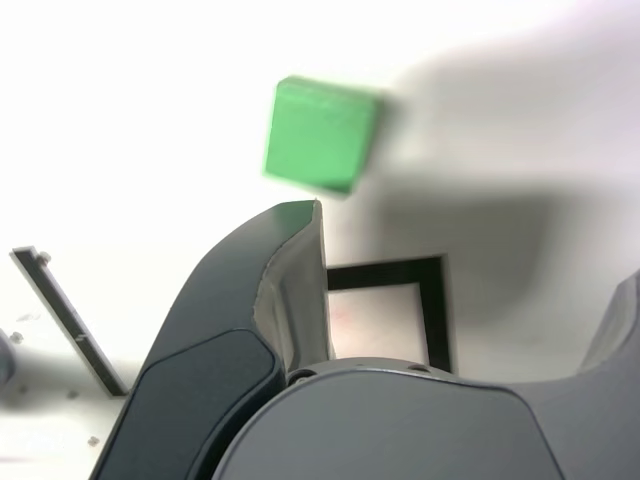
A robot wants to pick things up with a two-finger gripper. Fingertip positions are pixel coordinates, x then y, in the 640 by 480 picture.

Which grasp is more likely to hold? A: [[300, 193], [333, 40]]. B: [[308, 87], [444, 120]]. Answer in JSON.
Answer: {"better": "A", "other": "finger_hits_object"}

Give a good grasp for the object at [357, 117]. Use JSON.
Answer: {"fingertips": [[262, 110], [391, 142]]}

